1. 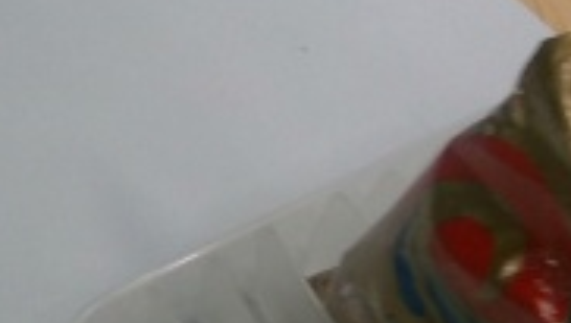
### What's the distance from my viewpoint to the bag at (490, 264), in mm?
137

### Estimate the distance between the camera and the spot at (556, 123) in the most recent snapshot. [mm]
126

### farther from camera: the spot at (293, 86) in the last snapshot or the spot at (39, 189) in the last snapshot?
spot at (293, 86) in the last snapshot

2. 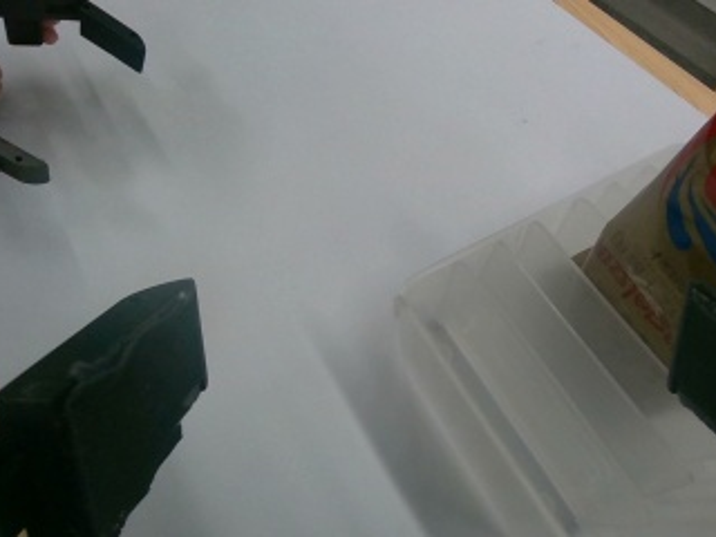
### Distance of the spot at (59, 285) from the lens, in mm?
291

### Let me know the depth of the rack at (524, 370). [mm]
259

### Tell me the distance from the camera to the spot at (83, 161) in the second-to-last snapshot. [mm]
310

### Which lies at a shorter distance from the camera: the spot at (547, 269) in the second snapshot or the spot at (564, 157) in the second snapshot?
spot at (547, 269) in the second snapshot

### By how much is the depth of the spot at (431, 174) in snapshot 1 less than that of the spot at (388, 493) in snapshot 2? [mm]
78

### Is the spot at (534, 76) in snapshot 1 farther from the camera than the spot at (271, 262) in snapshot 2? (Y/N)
N

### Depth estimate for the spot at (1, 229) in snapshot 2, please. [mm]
311

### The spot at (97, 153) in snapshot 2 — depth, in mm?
341

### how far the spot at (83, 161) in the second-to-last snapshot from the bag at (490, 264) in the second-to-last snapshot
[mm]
219

